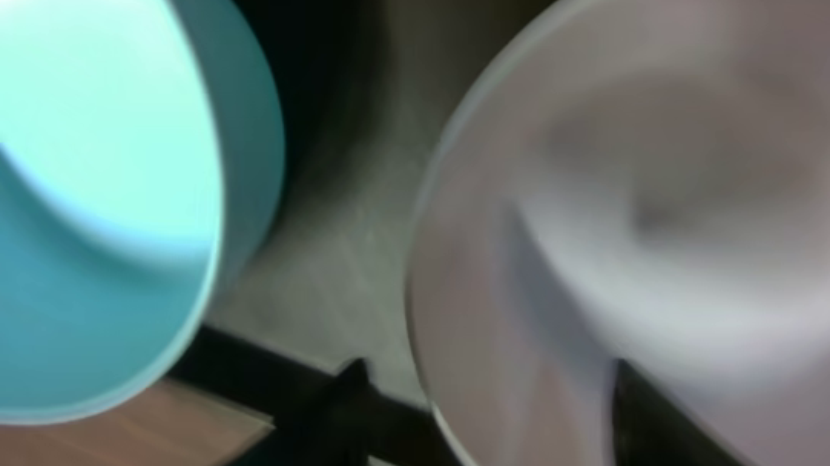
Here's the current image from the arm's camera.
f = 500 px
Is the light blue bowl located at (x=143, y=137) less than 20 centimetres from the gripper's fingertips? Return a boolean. true
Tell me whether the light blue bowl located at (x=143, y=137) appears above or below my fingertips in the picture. above
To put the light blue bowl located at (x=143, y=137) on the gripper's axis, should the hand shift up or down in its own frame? up
